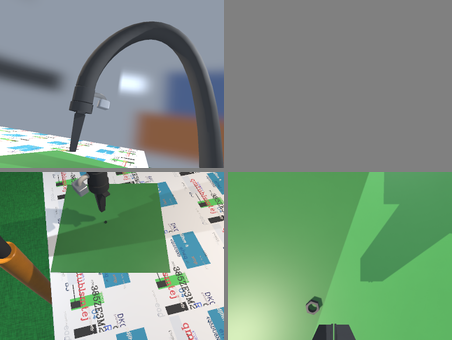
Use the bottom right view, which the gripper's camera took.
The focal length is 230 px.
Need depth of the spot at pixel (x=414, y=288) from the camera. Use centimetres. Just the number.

18.5

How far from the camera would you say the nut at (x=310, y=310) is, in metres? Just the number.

0.182

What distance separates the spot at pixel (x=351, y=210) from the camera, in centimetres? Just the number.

17.6

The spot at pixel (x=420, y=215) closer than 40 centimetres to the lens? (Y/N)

Y

